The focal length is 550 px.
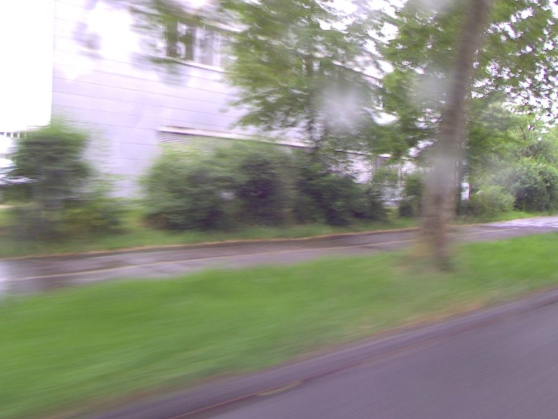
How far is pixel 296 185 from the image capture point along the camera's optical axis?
62.7 ft

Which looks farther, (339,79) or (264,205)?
(339,79)

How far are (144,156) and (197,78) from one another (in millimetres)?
4477

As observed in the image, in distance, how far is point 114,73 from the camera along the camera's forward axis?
21.6 meters

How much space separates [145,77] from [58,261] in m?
13.9

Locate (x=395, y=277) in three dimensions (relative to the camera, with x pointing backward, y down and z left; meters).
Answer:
(-8.36, 0.97, -1.73)

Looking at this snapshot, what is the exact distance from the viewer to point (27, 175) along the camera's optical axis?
1156 cm

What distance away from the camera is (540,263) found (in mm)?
10248

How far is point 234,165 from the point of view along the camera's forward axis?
15.3 metres

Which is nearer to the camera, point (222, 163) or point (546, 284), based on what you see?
point (546, 284)

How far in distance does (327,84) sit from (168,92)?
26.0 feet

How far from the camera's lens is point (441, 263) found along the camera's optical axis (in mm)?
9716

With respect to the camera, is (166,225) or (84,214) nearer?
(84,214)

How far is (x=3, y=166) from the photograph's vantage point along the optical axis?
11445 mm

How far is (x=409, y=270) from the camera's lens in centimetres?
817

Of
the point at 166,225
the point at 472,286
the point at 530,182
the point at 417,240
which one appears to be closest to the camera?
the point at 472,286

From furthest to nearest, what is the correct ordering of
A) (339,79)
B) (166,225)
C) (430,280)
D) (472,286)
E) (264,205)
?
(339,79) > (264,205) > (166,225) > (430,280) > (472,286)

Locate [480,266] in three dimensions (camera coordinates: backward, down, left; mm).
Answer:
(-9466, 916, -3358)

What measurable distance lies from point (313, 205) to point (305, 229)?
5.44 ft

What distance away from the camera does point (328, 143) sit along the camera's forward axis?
73.2 ft

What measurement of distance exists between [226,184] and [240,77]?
5901 mm

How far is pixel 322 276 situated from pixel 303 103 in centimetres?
1177

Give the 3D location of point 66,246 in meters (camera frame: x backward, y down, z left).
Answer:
(-11.62, 0.75, 4.54)
